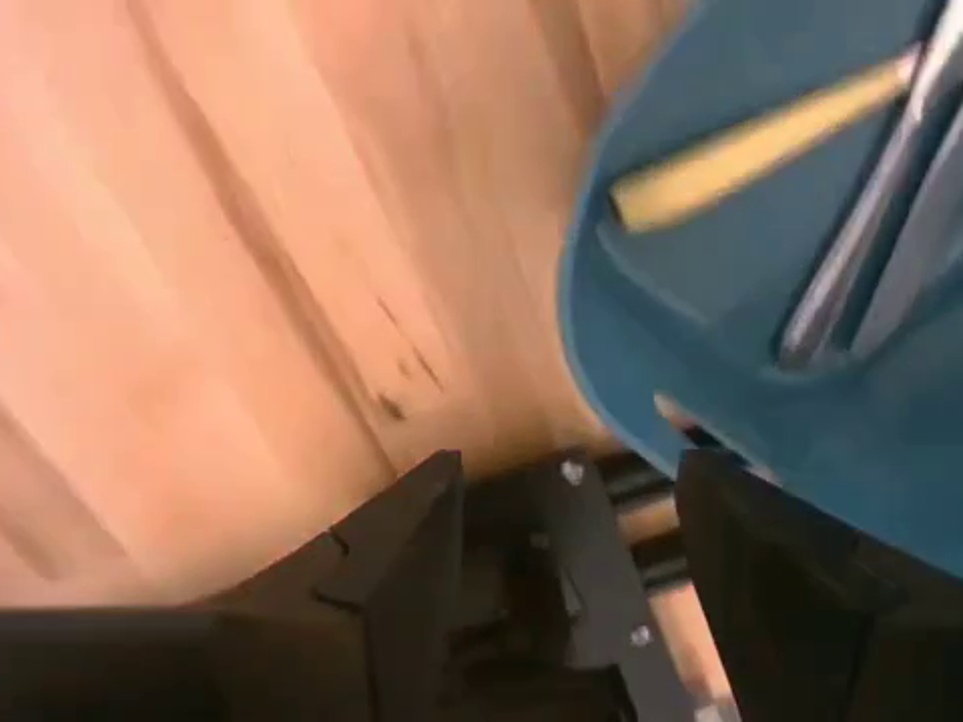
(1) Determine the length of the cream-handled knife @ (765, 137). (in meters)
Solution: 0.117 meters
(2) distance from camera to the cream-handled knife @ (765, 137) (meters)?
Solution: 0.244 meters
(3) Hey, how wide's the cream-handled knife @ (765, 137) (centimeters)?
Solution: 2.0 centimeters
